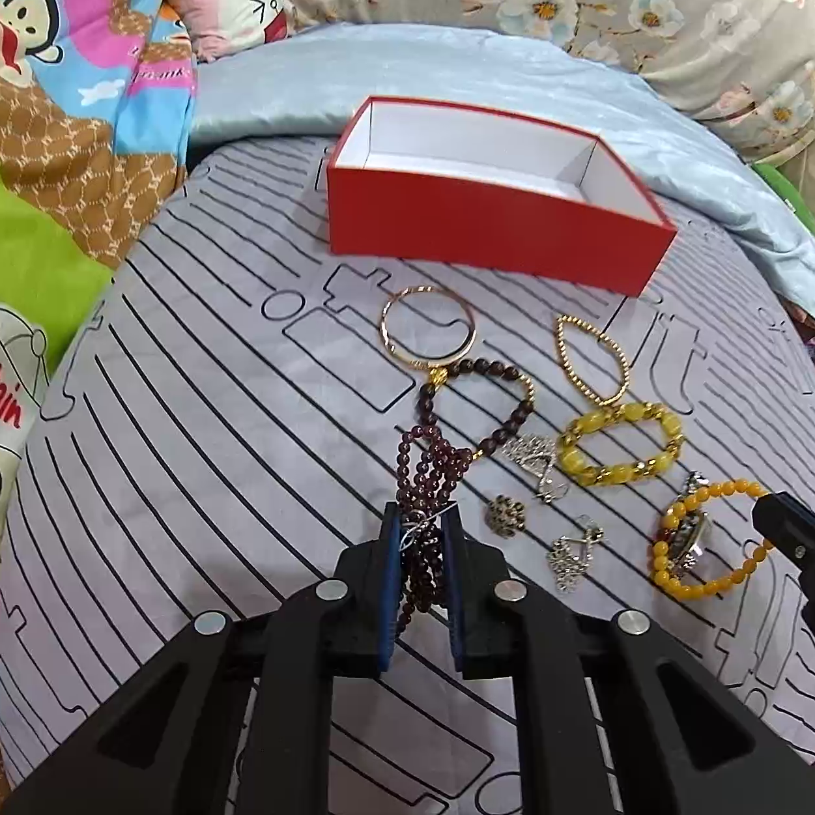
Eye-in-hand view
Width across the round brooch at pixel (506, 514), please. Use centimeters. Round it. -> 2 cm
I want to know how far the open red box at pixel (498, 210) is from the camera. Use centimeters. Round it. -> 22 cm
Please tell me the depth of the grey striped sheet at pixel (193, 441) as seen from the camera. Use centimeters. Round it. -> 17 cm
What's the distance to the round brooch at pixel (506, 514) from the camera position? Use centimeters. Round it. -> 16 cm
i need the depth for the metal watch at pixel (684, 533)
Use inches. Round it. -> 6 in
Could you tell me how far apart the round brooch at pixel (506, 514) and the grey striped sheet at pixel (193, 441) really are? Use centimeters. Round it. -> 15 cm
